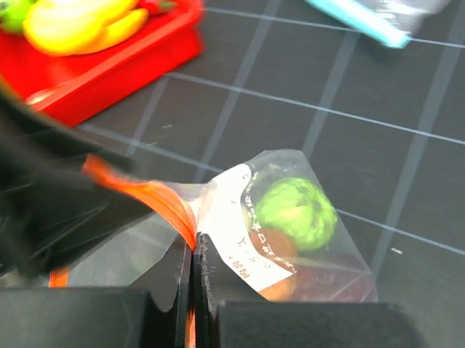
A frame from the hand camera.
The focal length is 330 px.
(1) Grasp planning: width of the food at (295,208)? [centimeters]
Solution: 8.1 cm
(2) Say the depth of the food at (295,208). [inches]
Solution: 13.7 in
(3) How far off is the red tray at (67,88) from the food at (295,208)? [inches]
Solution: 11.7 in
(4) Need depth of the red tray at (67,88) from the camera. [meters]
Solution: 0.386 m
